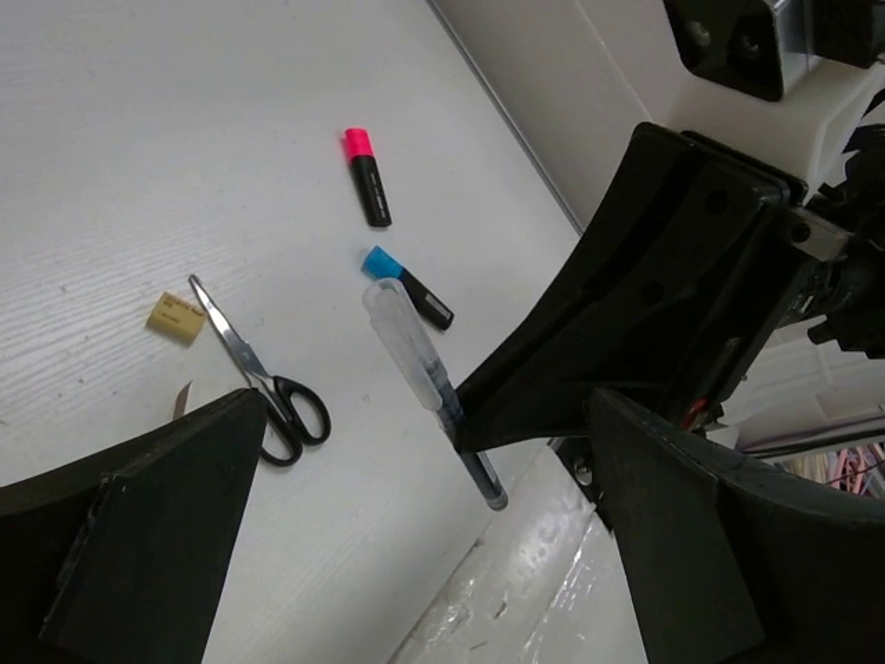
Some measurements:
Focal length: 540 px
Where does the pink marker cap sit laterally compared with the fingertips in inches?
=> 3.2 left
For alignment with the scissors, would you move the gripper left or right?
=> left
How much further along its pointing direction must the tool tip go to reach the level of the pink marker cap in inches?
=> 16.1
how far ahead of the gripper tips is the scissors along its axis
Measure in inches.
=> 5.6
